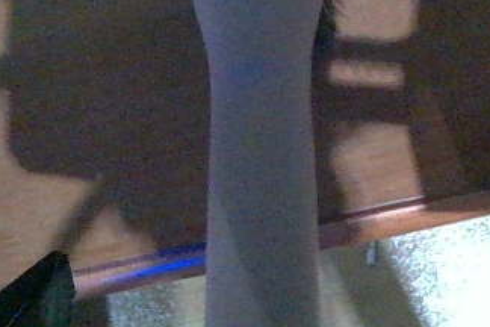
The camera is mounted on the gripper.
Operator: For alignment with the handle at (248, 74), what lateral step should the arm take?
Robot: Left by 0.5 inches
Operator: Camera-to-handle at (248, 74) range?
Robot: 5.6 inches
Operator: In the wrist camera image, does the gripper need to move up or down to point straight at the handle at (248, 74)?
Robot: Up
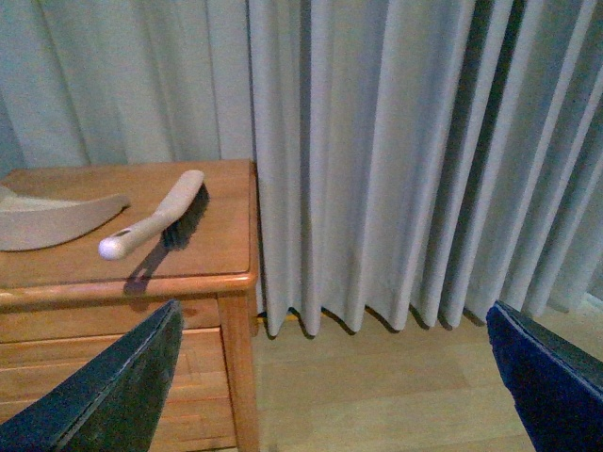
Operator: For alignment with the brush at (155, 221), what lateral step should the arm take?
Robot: Left by 7.0 inches
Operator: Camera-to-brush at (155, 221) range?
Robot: 17.1 inches
